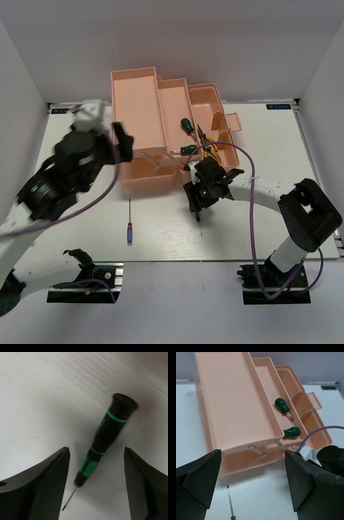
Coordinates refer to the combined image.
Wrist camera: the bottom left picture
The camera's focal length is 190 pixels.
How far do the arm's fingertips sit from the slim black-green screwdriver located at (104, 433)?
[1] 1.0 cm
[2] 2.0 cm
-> [2]
